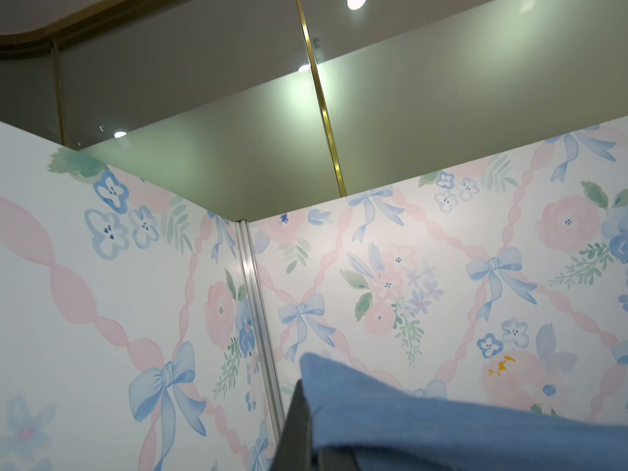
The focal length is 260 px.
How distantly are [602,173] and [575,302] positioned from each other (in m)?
0.337

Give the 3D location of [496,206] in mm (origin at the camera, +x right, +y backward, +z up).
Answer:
(525, -756, 78)

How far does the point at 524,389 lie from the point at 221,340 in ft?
2.602

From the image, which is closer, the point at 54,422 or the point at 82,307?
the point at 54,422

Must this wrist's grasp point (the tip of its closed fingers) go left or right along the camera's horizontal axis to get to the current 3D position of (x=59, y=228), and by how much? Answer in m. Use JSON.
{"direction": "left", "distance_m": 0.260}

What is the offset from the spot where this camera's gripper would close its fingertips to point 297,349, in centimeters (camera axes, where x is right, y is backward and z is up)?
(-5.1, -70.4, -27.6)

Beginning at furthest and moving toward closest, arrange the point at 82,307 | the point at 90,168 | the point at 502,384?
the point at 502,384 > the point at 90,168 > the point at 82,307

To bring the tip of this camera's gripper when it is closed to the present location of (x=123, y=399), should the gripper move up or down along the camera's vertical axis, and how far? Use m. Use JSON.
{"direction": "down", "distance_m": 0.126}

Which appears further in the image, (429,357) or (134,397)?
(429,357)

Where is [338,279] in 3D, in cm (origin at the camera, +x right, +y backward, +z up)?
(7.7, -80.7, -12.7)

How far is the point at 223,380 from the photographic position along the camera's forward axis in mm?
541

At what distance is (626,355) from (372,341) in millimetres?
635

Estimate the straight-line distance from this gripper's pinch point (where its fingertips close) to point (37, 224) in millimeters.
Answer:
310

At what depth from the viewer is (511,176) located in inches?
29.85

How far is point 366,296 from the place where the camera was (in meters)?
0.789

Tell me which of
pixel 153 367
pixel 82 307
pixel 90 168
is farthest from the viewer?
pixel 153 367

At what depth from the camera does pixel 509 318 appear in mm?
720

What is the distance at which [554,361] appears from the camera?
0.690m

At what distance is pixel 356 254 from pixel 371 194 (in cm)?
18.1

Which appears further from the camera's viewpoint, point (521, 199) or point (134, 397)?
point (521, 199)

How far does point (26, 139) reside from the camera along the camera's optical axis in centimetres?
25.4

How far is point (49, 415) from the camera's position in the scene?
226 millimetres

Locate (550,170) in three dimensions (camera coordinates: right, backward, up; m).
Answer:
(0.667, -0.742, 0.171)

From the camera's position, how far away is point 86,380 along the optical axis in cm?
26.4

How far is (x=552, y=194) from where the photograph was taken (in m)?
0.735

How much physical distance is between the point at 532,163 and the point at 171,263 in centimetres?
94.8

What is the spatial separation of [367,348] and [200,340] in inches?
18.96
